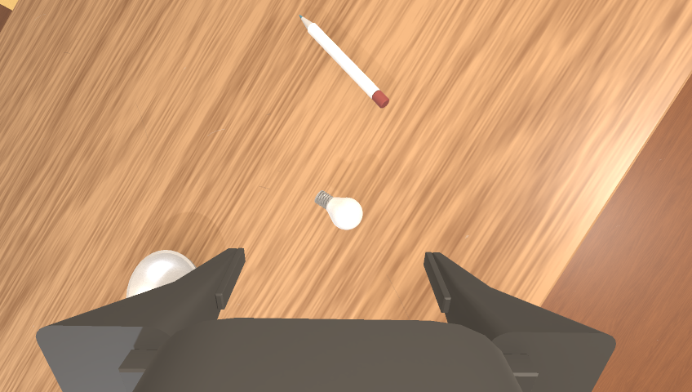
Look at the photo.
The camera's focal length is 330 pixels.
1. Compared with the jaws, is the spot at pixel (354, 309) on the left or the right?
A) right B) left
A)
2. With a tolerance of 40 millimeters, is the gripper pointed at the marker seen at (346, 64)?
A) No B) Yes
A)
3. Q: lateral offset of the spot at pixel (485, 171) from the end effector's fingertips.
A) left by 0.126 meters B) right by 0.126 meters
B)
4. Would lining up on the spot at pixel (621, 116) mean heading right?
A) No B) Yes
B)
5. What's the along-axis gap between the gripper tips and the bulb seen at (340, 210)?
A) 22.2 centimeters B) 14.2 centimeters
B)
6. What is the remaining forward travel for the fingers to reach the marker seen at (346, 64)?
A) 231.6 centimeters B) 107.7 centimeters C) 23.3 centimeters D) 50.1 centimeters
C)
